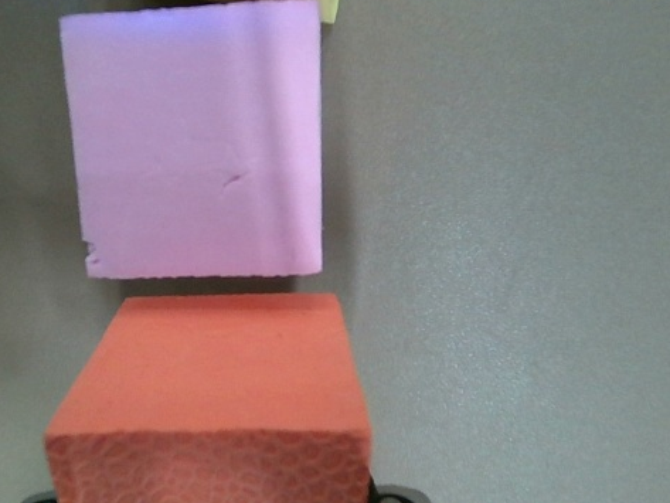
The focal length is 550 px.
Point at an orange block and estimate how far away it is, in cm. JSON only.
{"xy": [207, 441], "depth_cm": 9.7}
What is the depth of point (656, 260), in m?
0.183
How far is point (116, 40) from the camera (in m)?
0.124
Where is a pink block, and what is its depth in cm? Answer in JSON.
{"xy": [196, 101], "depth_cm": 12.6}
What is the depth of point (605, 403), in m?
0.198
